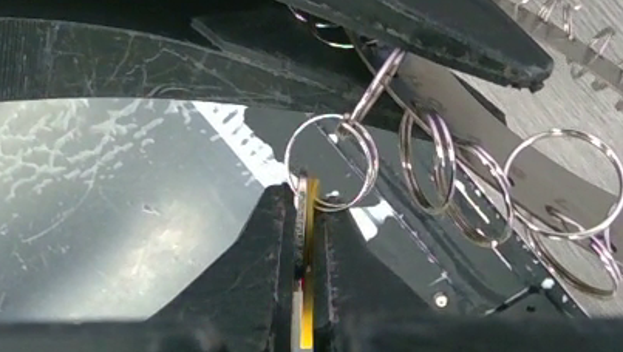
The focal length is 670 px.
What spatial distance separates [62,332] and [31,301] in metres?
0.644

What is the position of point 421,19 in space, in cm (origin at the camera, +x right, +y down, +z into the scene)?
(2.2, -3.2, 13.2)

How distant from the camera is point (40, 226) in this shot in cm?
59.4

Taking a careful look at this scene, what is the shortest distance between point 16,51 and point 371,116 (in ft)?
0.248

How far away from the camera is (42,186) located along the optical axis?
58.0 cm

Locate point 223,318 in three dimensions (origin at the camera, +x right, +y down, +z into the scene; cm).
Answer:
(-1.0, 1.6, 7.9)

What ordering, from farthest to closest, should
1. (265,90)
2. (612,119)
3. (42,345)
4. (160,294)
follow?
1. (160,294)
2. (612,119)
3. (265,90)
4. (42,345)

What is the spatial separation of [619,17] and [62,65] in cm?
38.4

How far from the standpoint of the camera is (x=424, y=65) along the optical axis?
0.488ft

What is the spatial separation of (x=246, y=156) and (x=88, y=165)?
0.142 m

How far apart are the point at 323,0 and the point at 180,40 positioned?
0.106ft

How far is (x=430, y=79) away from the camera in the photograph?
5.83 inches

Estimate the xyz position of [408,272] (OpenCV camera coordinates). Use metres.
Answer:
(0.074, 0.072, 0.514)

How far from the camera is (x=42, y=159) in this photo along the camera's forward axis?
57.1cm

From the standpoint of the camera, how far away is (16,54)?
13.4 centimetres

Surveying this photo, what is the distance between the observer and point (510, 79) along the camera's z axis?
0.447 ft

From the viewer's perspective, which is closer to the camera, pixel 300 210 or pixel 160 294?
pixel 300 210

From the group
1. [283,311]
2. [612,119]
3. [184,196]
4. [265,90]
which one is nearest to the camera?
[283,311]

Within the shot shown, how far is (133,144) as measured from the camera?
54.3cm

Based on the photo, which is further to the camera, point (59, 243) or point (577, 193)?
point (59, 243)

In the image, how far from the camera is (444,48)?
13.4 cm

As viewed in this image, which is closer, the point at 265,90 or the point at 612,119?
the point at 265,90

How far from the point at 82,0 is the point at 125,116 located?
409mm
